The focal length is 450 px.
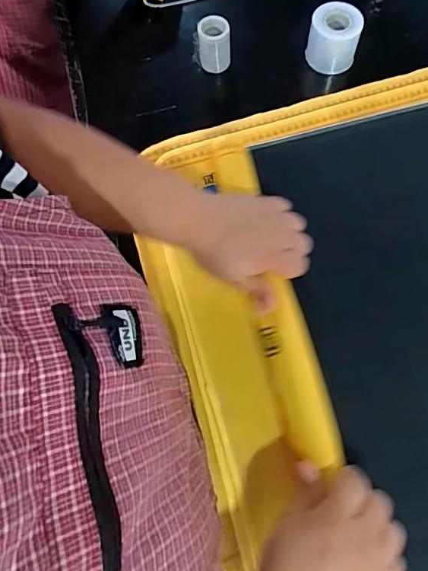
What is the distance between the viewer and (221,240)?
0.44 meters

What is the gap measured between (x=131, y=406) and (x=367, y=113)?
18.63 inches

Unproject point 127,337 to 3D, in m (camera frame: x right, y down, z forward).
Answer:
(-0.049, 0.026, 0.277)

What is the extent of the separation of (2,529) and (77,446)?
0.144 ft

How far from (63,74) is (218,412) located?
2.235ft

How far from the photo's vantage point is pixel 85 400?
9.54 inches

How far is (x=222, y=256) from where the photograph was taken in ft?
1.45

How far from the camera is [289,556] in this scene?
38.6 cm

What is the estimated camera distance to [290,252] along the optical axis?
0.45m

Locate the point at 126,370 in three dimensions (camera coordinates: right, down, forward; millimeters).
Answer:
(-48, 43, 270)

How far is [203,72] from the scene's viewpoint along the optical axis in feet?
1.97

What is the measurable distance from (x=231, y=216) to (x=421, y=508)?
1.165 ft

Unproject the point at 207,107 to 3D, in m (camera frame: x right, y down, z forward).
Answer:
(-0.007, -0.268, 0.633)

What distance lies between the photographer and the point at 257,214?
1.423 ft

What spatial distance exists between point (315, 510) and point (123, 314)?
241mm

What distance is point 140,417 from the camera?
0.912 feet

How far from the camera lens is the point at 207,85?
2.010ft

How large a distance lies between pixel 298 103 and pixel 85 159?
310 mm
